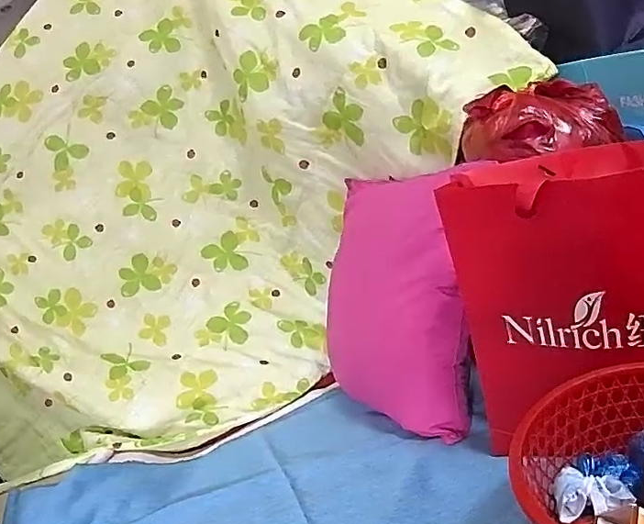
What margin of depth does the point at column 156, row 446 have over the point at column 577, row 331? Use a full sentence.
With the point at column 577, row 331 set to zero depth, the point at column 156, row 446 sits at 494 mm.
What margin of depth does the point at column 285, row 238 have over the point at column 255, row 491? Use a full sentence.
With the point at column 255, row 491 set to zero depth, the point at column 285, row 238 sits at 481 mm.
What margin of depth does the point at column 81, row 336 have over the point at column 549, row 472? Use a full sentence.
With the point at column 549, row 472 set to zero depth, the point at column 81, row 336 sits at 712 mm.
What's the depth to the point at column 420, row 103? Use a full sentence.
Along the camera's viewing axis, the point at column 420, row 103 is 873 mm out.
